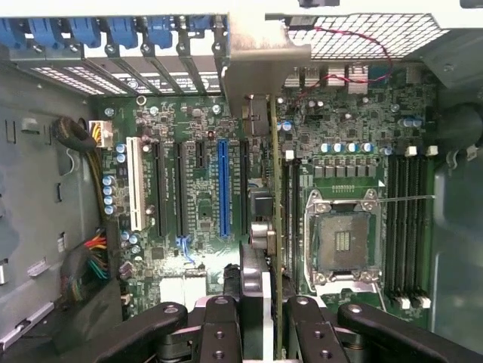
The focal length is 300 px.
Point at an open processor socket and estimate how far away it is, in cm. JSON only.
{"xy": [341, 241], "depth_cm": 29.3}
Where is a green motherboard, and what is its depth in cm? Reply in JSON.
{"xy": [189, 151], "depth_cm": 28.2}
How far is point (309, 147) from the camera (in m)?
0.284
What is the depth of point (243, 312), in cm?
11.0
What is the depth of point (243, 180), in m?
0.282
